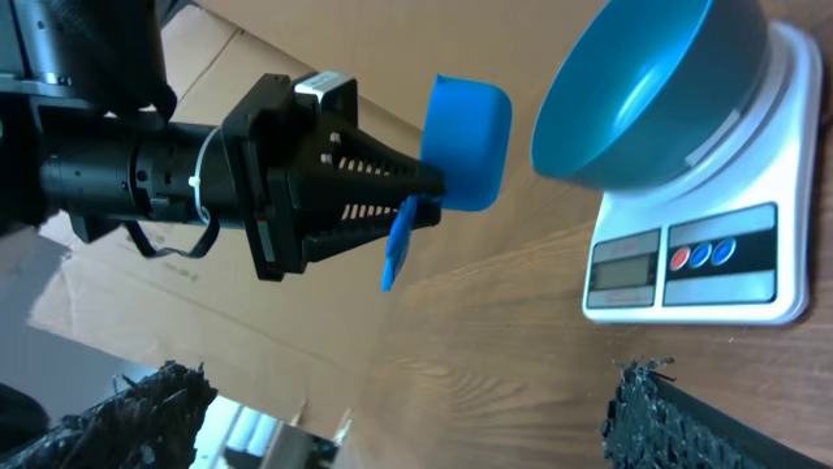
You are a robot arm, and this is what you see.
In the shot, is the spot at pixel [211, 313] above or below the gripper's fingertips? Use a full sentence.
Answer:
The spot at pixel [211, 313] appears above the gripper's fingertips in the shot.
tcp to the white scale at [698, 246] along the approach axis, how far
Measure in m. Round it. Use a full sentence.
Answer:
For the fingertips to be even with the white scale at [698, 246], the arm must advance 0.16 metres.
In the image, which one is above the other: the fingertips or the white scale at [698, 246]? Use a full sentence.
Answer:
In the image, the white scale at [698, 246] is above the fingertips.
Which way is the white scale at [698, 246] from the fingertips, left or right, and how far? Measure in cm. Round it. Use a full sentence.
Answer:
To line the gripper up with the white scale at [698, 246], it needs to move 17 centimetres right.
